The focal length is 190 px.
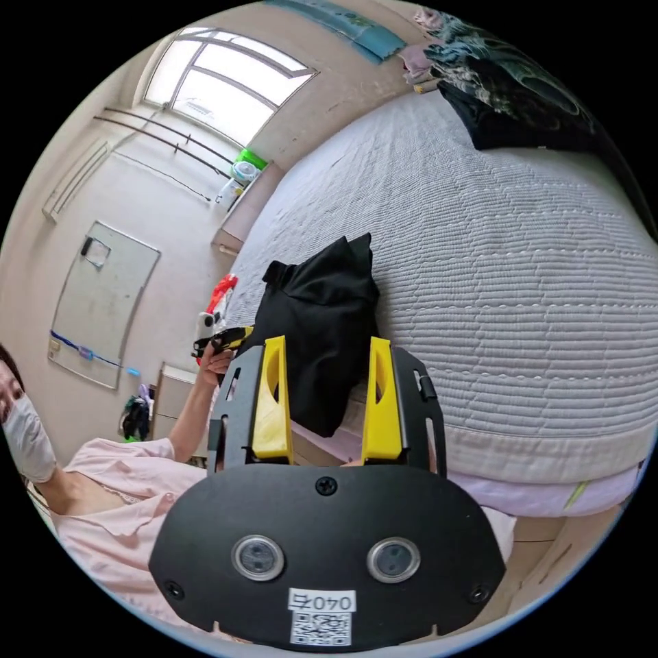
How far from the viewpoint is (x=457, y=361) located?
15.7 centimetres

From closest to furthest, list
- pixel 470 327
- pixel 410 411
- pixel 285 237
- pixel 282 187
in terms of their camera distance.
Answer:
1. pixel 410 411
2. pixel 470 327
3. pixel 285 237
4. pixel 282 187

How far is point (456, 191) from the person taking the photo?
0.209 m

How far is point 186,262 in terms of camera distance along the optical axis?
134.2cm

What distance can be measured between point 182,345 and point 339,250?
169.4 cm

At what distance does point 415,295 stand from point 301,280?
15.2cm

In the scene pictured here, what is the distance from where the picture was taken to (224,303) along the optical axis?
880 millimetres

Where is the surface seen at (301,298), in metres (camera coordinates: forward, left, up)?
(0.240, 0.036, 0.047)

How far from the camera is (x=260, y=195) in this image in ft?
4.953

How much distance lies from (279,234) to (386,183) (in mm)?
510

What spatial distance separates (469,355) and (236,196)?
2182 mm

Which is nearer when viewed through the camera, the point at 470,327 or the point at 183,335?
the point at 470,327

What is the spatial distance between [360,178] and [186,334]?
65.88 inches

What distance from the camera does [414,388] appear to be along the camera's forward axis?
8.0cm

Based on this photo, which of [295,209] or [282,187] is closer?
[295,209]

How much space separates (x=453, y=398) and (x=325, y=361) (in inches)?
5.08

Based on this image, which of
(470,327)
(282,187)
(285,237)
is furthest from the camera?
(282,187)

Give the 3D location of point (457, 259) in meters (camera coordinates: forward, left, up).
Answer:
(0.184, -0.147, 0.088)

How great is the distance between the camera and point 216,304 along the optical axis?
899 mm

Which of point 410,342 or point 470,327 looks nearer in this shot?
point 470,327

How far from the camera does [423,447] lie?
58mm

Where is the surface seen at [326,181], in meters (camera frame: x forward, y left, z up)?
(0.622, 0.015, 0.608)

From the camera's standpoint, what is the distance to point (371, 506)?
38mm
